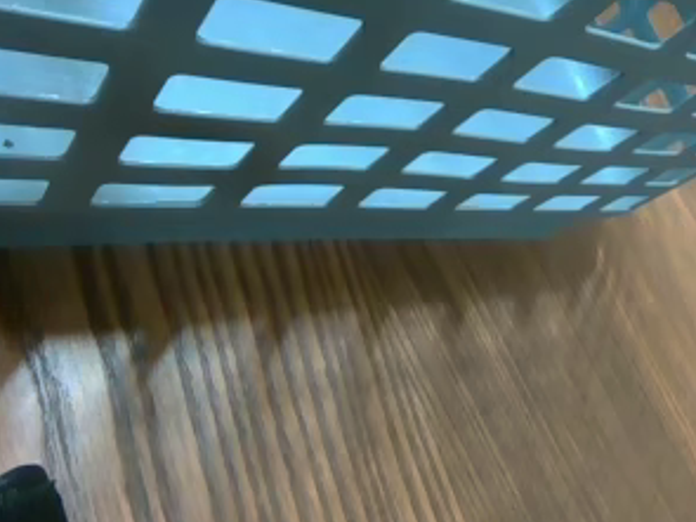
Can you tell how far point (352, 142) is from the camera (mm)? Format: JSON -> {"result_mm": 180}
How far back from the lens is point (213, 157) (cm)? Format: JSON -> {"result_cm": 18.0}
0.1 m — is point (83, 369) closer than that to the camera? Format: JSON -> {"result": false}
